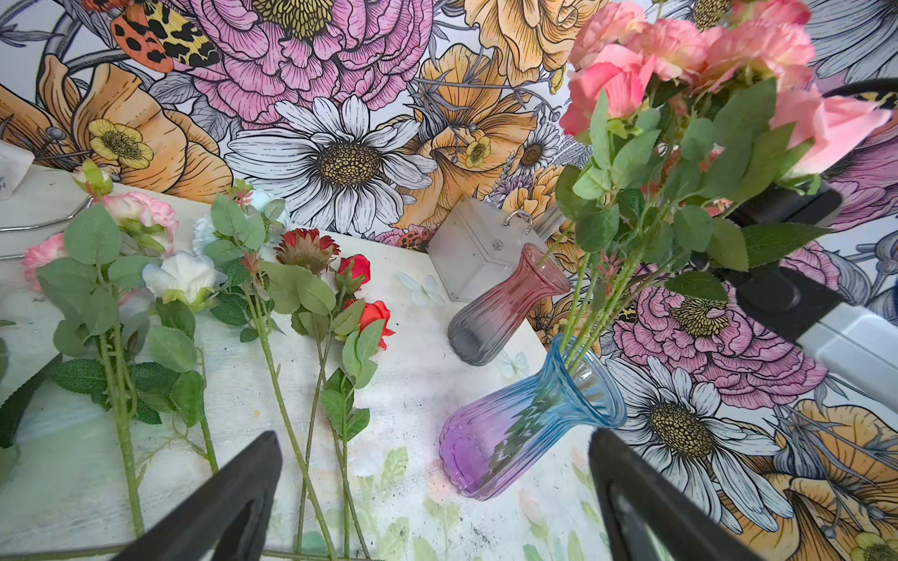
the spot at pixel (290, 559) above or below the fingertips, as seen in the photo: below
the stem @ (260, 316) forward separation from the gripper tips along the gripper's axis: 251 millimetres
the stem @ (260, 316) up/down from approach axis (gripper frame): 127 millimetres down
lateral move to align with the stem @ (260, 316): 214 millimetres left
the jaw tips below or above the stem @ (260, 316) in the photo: below
